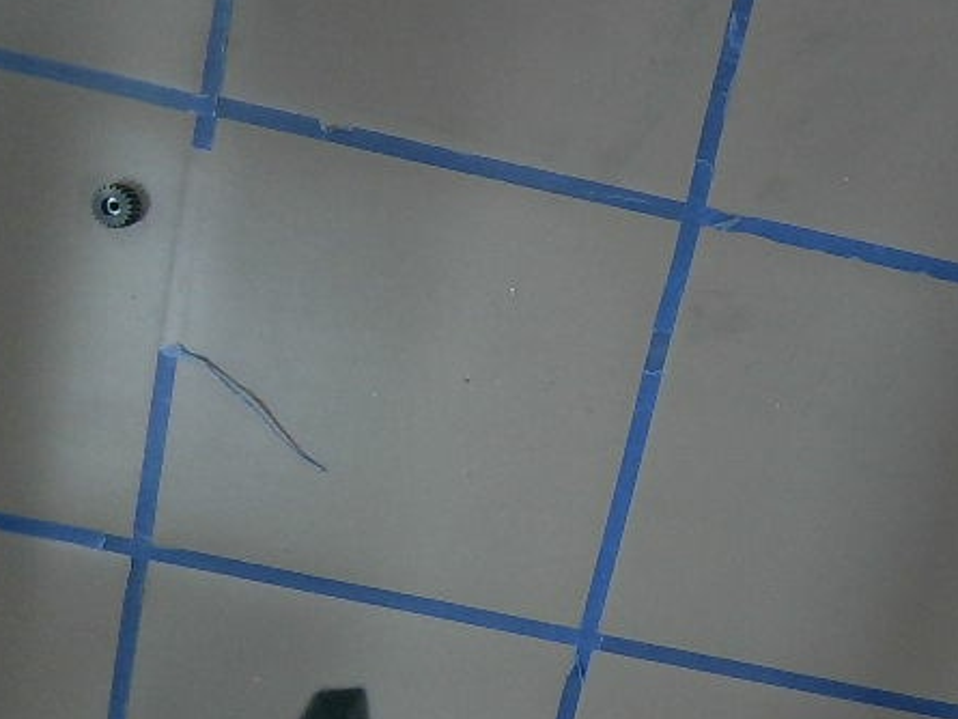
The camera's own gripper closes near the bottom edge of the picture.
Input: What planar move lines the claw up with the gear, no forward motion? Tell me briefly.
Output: 249 mm left and 90 mm up, then it's aligned.
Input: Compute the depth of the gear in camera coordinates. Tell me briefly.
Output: 497 mm.
